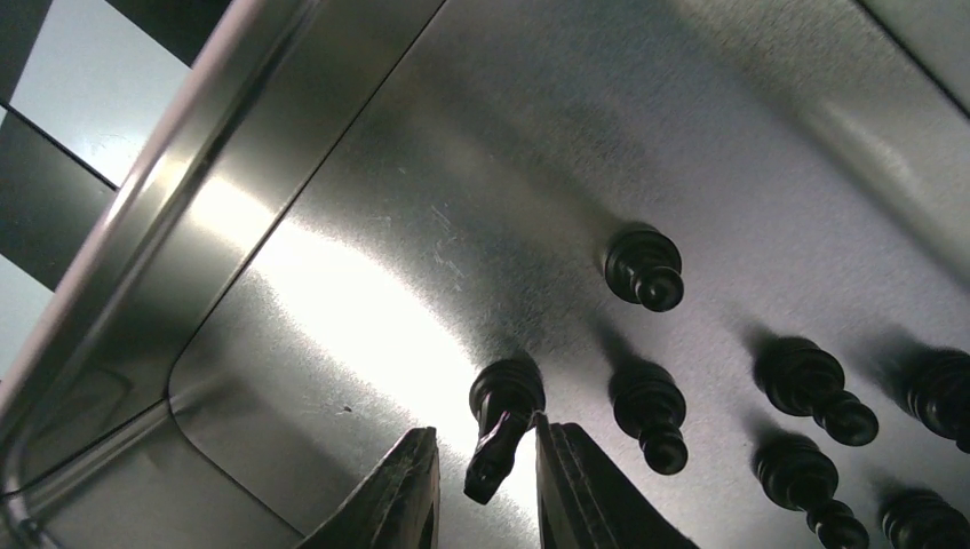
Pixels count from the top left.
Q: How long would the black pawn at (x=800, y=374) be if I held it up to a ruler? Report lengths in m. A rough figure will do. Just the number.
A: 0.03
